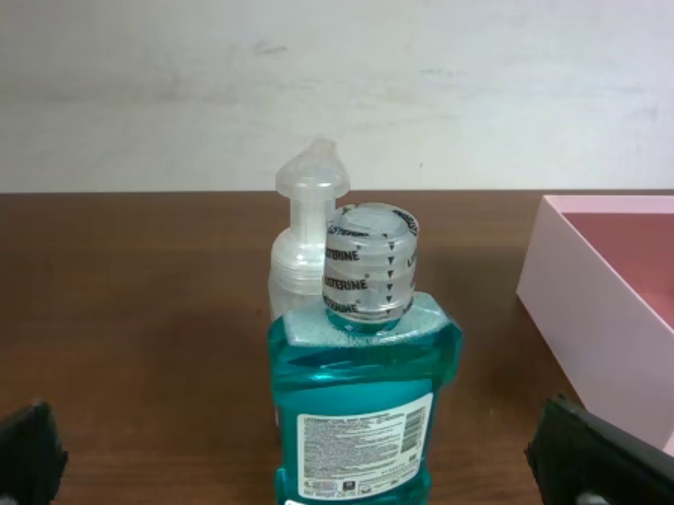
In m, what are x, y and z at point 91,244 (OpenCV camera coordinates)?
(-0.256, -0.009, 0.489)

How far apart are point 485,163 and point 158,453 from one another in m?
0.50

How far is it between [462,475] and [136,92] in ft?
1.68

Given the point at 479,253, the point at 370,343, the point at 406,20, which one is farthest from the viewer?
the point at 406,20

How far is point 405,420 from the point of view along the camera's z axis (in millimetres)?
192

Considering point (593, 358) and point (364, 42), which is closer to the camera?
point (593, 358)

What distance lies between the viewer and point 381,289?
169 millimetres

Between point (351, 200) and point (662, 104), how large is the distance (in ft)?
1.25

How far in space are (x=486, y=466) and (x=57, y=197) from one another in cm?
56.5

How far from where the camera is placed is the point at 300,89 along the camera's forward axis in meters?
0.56

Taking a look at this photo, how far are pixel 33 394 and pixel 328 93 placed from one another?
425 mm

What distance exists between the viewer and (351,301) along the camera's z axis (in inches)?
6.79

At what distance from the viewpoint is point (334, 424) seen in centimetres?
18.6

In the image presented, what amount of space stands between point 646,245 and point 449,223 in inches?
7.39

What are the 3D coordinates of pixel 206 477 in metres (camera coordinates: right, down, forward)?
(-0.073, 0.127, 0.269)

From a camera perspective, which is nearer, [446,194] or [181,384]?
[181,384]

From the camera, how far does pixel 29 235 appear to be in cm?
50.2

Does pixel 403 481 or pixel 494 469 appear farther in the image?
pixel 494 469

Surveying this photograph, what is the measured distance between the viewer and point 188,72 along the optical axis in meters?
0.54

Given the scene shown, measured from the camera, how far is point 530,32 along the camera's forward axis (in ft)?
1.79

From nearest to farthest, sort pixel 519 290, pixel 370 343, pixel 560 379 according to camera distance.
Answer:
pixel 370 343 < pixel 560 379 < pixel 519 290

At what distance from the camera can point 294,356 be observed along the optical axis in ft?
0.58

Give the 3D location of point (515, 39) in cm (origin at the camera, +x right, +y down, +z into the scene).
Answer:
(19.5, -23.4, 55.0)
